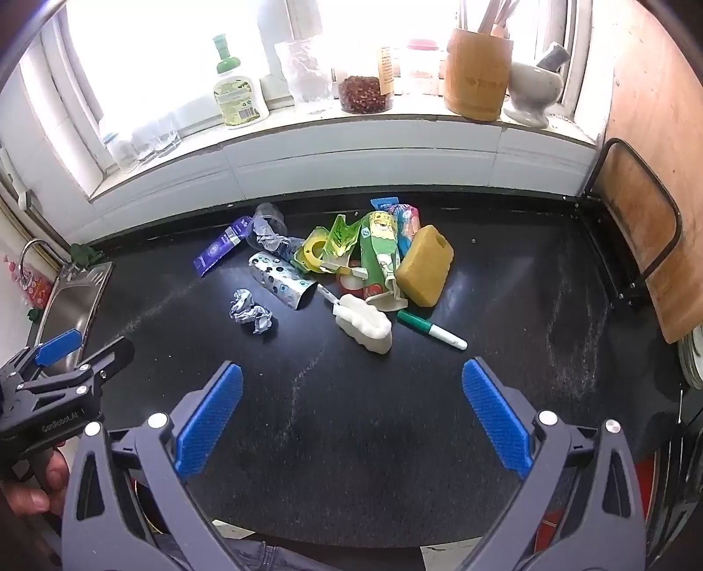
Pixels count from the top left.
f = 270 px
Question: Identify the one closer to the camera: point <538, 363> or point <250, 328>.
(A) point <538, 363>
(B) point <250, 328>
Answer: (A)

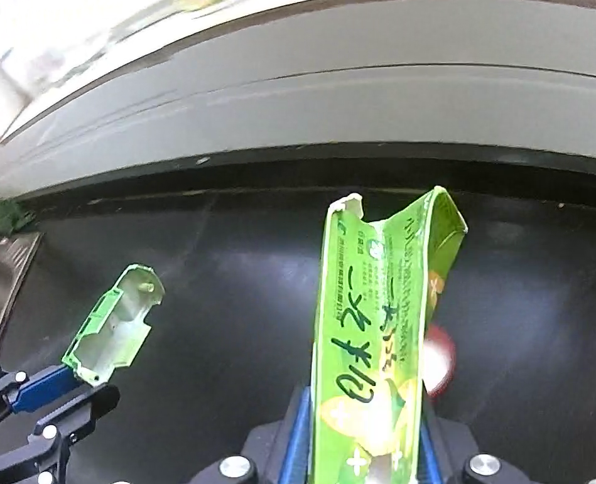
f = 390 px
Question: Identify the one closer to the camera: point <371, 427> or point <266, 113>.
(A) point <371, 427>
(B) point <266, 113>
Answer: (A)

